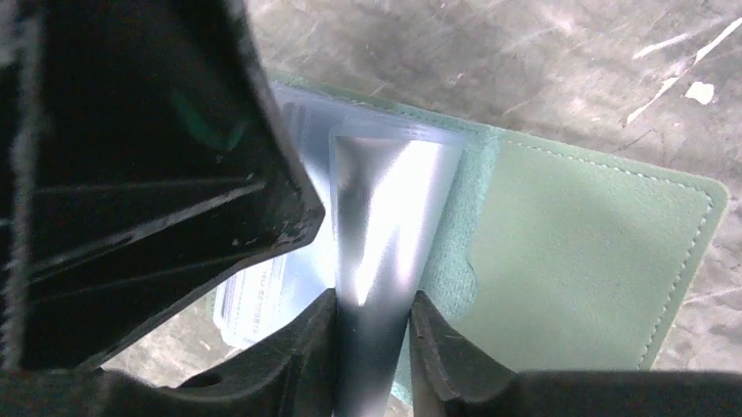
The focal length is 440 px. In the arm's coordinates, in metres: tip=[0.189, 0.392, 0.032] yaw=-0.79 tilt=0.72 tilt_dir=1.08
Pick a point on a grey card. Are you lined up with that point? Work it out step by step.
Grey card: pixel (383, 204)
Spot straight below the gripper: (374, 298)
Gap right in the image: about 0.009 m
Gap up in the image: about 0.035 m
Image right, in the arm's axes = (cos(yaw), sin(yaw)) = (cos(-0.79), sin(-0.79)) = (0.704, -0.710)
Image up, in the arm's axes = (-sin(yaw), cos(yaw)) = (0.710, 0.704)
Move = gap right * image right + gap up * image up = 0.009 * (0.704, -0.710) + 0.035 * (0.710, 0.704) = (0.031, 0.018) m
New position = tip + move = (0.189, 0.392) + (0.031, 0.018) = (0.220, 0.410) m
Distance to move = sqrt(0.031^2 + 0.018^2) = 0.036 m
Lined up (within 0.02 m)? 0.036 >= 0.02, so no
